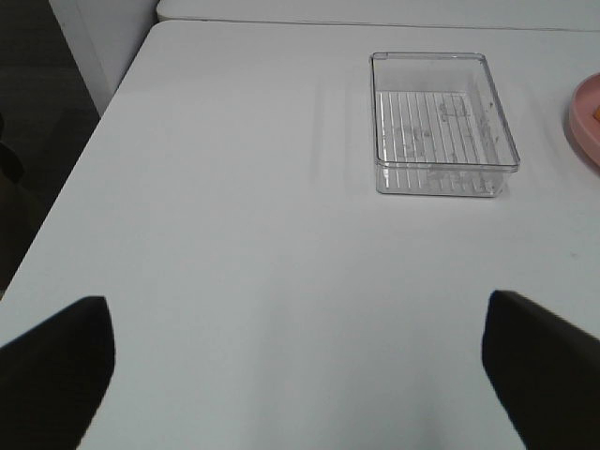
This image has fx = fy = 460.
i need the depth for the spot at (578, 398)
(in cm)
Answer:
About 8.6 centimetres from the camera.
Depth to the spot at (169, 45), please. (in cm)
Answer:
About 65.9 centimetres from the camera.
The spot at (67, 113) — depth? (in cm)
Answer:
It's 176.7 centimetres away.
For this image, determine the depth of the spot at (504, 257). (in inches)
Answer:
The depth is 16.7 inches.
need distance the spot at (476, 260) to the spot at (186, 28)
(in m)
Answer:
I'd say 0.524 metres.
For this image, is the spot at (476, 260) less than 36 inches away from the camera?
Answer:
yes
